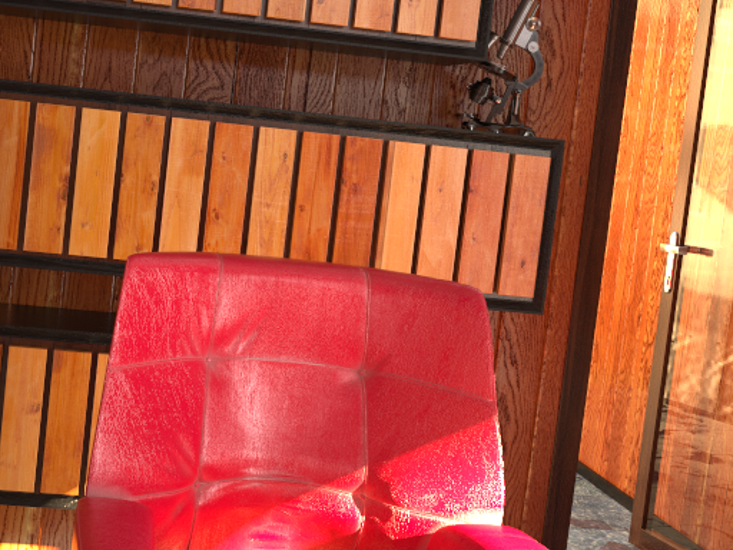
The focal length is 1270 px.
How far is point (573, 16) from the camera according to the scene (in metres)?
3.13

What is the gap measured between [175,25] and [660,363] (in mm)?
2059

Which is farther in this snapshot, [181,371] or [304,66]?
[304,66]

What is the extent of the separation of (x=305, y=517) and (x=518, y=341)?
132 centimetres

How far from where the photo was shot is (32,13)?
269 cm

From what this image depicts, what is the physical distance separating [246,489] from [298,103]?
128cm

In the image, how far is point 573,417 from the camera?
3.25m

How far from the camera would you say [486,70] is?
294 centimetres

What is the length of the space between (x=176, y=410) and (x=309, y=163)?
3.17ft

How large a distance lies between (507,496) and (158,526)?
157 centimetres

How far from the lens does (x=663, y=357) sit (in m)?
4.01

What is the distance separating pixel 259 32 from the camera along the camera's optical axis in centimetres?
267

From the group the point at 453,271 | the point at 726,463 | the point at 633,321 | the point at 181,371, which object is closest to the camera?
the point at 181,371

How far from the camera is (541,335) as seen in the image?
321 cm

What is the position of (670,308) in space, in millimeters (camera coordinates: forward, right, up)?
(3989, 917, -100)

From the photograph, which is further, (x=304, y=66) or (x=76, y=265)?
(x=304, y=66)

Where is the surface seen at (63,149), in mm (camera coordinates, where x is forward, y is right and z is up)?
(2590, -629, 260)

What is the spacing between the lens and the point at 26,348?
2.62 m

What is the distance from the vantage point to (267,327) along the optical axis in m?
1.98

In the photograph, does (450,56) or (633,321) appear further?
(633,321)

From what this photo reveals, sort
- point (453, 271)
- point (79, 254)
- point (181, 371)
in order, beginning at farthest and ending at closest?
1. point (453, 271)
2. point (79, 254)
3. point (181, 371)

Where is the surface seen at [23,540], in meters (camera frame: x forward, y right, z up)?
(2.99, -0.82, -0.64)

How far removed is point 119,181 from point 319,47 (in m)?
0.57
